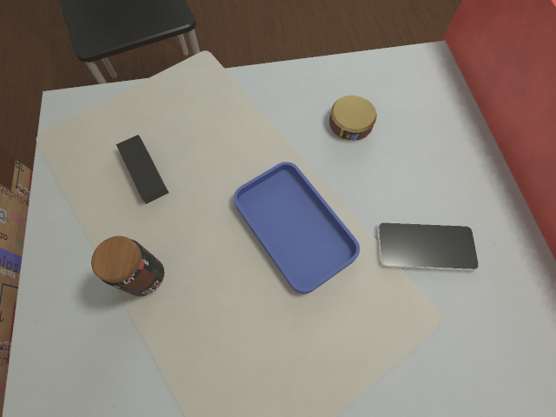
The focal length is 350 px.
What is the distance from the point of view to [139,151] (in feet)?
2.024

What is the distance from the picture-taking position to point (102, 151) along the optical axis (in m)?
0.642

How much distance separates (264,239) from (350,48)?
160.7cm

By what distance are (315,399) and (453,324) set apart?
23.6 cm

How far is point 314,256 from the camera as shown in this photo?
56.0 cm

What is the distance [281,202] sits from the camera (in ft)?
1.963

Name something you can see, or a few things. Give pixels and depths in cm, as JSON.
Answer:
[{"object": "jar", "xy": [127, 266], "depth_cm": 44.2}, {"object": "can", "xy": [353, 117], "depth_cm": 63.3}, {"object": "tray", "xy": [296, 227], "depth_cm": 58.1}, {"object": "block", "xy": [142, 169], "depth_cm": 60.2}]

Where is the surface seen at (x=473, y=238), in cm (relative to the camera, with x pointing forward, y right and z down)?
(56.8, 32.3, 4.9)

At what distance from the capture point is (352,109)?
64.1 centimetres

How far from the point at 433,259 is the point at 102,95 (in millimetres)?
691

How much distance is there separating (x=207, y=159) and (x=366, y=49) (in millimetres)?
1538

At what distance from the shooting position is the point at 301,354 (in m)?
0.505

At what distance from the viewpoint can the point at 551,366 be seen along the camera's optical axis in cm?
50.1

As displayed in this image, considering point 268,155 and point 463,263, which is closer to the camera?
point 463,263

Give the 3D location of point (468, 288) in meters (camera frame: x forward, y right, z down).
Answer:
(0.545, 0.301, 0.127)

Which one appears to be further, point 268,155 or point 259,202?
point 268,155

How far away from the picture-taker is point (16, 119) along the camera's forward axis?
64.83 inches

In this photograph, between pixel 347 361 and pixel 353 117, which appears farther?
pixel 353 117
